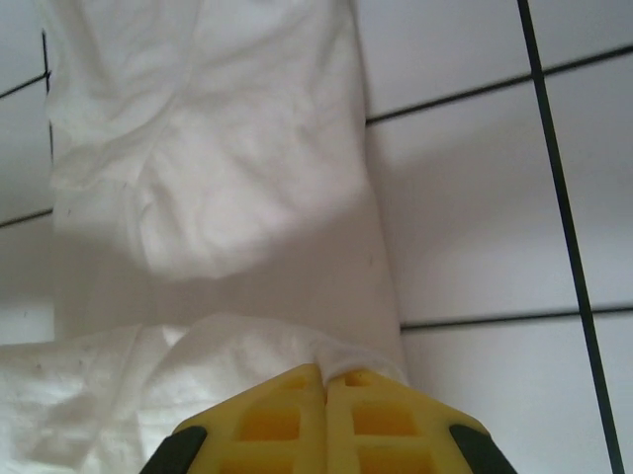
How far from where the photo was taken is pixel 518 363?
16.2 cm

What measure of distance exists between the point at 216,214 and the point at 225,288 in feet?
0.13

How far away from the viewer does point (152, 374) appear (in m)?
0.16

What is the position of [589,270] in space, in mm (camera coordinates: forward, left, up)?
(154, -109, -11)

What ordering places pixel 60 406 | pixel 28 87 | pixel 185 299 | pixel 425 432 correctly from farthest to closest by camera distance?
pixel 28 87
pixel 185 299
pixel 60 406
pixel 425 432

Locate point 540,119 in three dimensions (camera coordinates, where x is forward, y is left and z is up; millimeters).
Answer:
(162, -94, 51)

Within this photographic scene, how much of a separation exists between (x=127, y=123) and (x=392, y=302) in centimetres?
19.4

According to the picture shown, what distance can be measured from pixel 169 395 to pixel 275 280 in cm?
7.3

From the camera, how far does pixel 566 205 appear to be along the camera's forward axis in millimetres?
158

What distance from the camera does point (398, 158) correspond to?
0.603 feet

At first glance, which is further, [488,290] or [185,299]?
[185,299]

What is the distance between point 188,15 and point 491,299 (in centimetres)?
23.1

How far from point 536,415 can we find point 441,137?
124 mm

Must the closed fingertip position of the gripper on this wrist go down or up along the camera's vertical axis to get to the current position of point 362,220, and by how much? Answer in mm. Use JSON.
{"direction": "up", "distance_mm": 44}

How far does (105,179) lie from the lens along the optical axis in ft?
0.80

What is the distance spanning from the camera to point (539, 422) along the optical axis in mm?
158

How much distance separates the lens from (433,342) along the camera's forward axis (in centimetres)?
17.5

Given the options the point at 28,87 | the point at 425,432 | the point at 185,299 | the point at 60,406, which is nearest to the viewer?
the point at 425,432

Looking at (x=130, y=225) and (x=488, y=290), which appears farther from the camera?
(x=130, y=225)

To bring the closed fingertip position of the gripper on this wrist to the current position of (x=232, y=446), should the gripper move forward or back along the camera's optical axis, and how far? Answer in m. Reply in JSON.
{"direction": "back", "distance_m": 0.035}

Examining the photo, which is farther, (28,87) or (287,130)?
(28,87)

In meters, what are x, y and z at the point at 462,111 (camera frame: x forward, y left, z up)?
(0.174, -0.065, 0.058)

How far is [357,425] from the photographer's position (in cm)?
7.0

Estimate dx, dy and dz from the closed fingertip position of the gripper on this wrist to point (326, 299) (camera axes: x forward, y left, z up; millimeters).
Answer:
(97, -3, 6)

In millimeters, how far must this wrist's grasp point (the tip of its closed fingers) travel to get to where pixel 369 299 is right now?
93

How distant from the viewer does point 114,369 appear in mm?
169
